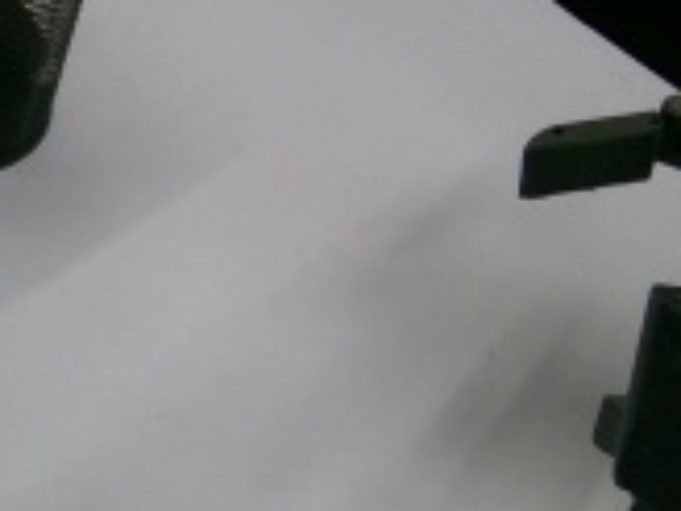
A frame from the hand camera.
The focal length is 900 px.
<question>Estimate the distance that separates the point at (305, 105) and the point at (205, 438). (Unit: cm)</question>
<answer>Close to 17.9 centimeters.</answer>
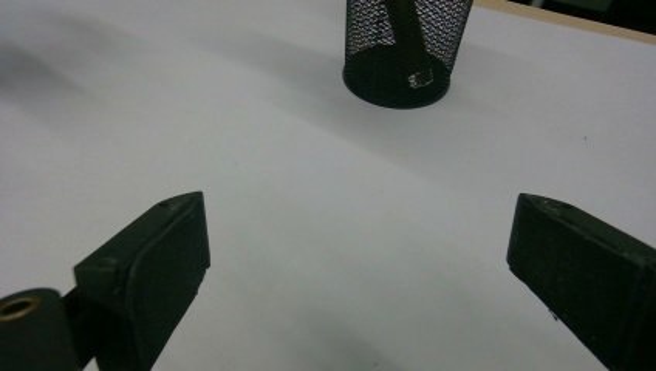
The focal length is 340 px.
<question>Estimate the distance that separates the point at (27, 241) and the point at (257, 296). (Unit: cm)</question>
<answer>Close to 12.4 centimeters.</answer>
